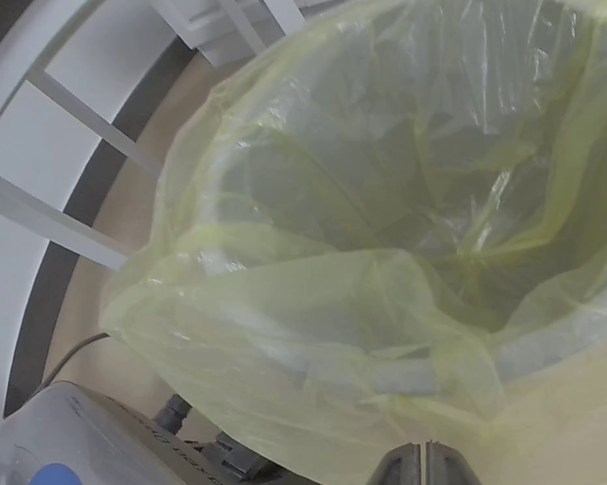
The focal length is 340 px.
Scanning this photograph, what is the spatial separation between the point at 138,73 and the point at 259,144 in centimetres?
103.2

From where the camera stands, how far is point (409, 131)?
0.209m

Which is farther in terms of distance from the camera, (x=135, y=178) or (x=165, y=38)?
(x=165, y=38)

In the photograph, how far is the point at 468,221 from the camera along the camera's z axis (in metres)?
0.234

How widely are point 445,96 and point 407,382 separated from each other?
0.173 m

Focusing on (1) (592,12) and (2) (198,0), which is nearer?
(1) (592,12)

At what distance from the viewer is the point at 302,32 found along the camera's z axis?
0.640 ft

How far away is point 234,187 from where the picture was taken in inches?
7.04

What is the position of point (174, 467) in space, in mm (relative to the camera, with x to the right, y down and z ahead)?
(-83, 124, 174)

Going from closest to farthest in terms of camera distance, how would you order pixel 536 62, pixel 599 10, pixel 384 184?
pixel 599 10
pixel 536 62
pixel 384 184

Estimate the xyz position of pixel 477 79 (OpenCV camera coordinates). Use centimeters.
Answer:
(9.3, -9.7, 16.7)

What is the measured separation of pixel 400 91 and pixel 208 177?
123mm

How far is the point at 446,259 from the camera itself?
0.249 metres

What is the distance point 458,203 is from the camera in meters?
0.233

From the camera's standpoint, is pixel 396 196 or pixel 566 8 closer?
pixel 566 8

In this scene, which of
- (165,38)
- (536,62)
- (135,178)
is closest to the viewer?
(536,62)

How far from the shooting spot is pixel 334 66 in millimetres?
193

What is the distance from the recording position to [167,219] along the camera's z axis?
0.166 meters

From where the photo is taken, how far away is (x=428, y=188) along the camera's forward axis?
0.776 ft

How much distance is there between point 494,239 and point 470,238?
0.018 metres

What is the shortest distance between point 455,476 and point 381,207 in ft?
0.679

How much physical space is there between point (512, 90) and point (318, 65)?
0.113 meters

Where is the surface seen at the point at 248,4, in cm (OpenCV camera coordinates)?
(-14.9, -50.7, 67.4)
